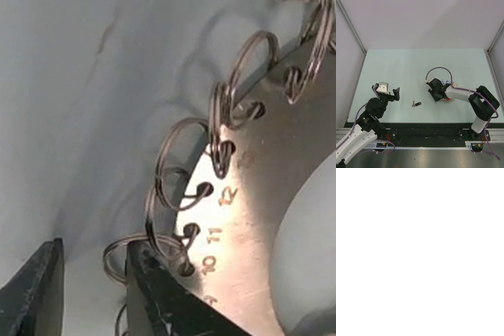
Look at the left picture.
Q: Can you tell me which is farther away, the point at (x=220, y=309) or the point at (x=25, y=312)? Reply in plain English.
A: The point at (x=220, y=309), it's more distant.
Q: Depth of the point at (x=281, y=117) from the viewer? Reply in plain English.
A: 0.143 metres or so.
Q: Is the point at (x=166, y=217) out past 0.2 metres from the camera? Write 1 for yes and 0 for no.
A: 0
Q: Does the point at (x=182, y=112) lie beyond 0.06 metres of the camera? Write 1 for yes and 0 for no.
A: 1
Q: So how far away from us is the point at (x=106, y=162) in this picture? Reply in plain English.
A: The point at (x=106, y=162) sits about 0.142 metres away.
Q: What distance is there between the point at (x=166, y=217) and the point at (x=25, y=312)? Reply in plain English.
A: About 0.063 metres.
